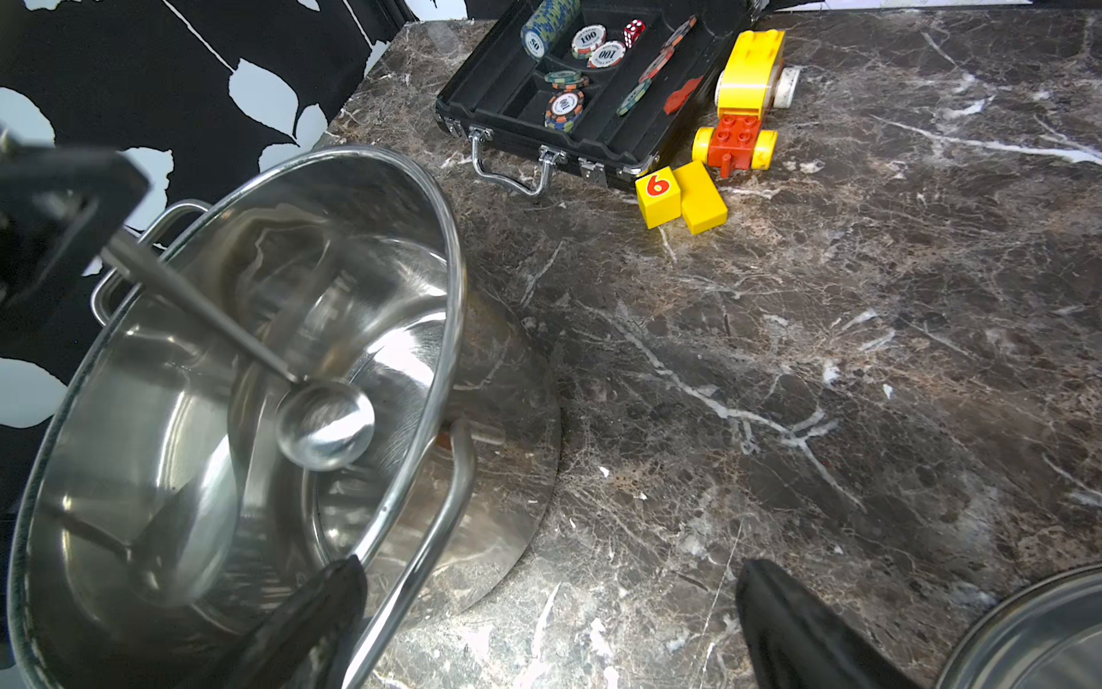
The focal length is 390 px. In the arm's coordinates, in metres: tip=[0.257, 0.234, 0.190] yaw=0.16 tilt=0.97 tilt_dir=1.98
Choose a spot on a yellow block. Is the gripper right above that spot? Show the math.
Yellow block: pixel (702, 202)
Where the gripper would land: (642, 567)
Error right in the picture ≈ 0.076 m
Error up in the picture ≈ 0.245 m
Picture right, in the arm's axes = (cos(yaw), sin(yaw)) = (cos(0.16), sin(0.16)) = (0.987, 0.159)
Picture up, in the arm's axes = (-sin(yaw), cos(yaw)) = (-0.159, 0.987)
Move = error right · picture right + error up · picture up = 0.076 · (0.987, 0.159) + 0.245 · (-0.159, 0.987) = (0.036, 0.254) m
Goal = tip + move = (0.257, 0.234) + (0.036, 0.254) = (0.293, 0.488) m
Length of the move = √(0.036² + 0.254²) = 0.257 m
Lined up (within 0.02 m)? 0.257 ≥ 0.02, so no
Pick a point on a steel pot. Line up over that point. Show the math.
Steel pot: pixel (327, 256)
Where the gripper would land: (642, 567)
Error right in the picture ≈ -0.192 m
Error up in the picture ≈ 0.188 m
Picture right, in the arm's axes = (cos(yaw), sin(yaw)) = (cos(0.16), sin(0.16)) = (0.987, 0.159)
Picture up, in the arm's axes = (-sin(yaw), cos(yaw)) = (-0.159, 0.987)
Move = error right · picture right + error up · picture up = -0.192 · (0.987, 0.159) + 0.188 · (-0.159, 0.987) = (-0.219, 0.155) m
Goal = tip + move = (0.257, 0.234) + (-0.219, 0.155) = (0.038, 0.389) m
Length of the move = √((-0.219)² + 0.155²) = 0.268 m
Already lined up (within 0.02 m)? 0.268 ≥ 0.02, so no
